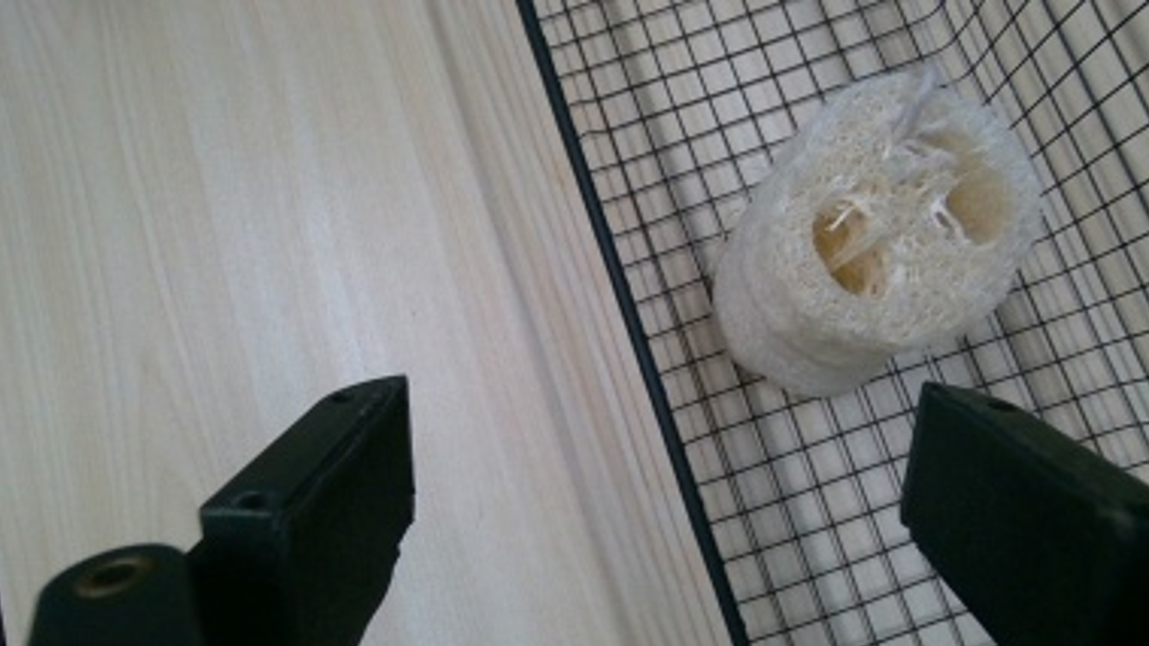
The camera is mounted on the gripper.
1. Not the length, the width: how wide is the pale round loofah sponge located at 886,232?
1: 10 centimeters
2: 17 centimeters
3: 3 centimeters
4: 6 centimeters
4
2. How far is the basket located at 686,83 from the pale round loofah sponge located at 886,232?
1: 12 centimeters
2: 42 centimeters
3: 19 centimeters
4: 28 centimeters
1
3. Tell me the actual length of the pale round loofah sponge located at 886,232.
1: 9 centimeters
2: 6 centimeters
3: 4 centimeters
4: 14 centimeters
1
